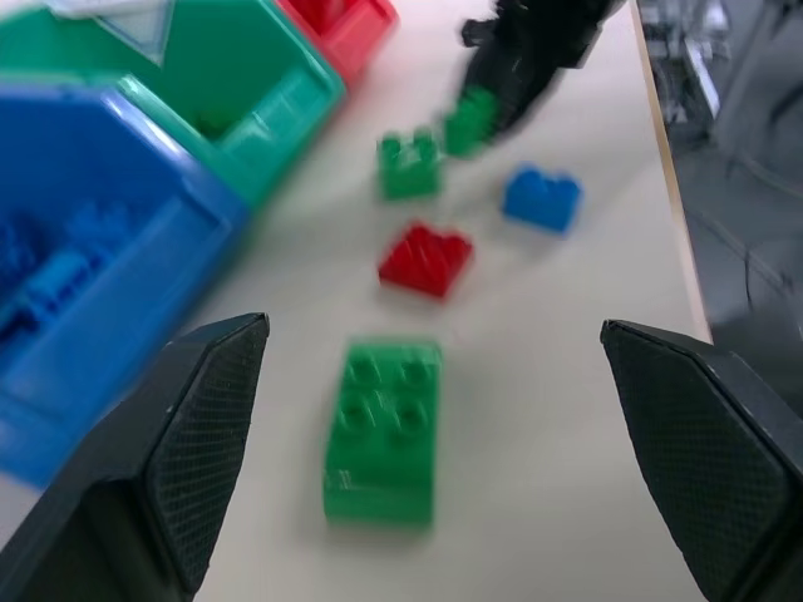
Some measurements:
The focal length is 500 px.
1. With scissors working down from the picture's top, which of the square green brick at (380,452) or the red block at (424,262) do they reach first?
the red block
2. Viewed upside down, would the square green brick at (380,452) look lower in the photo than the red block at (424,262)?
no
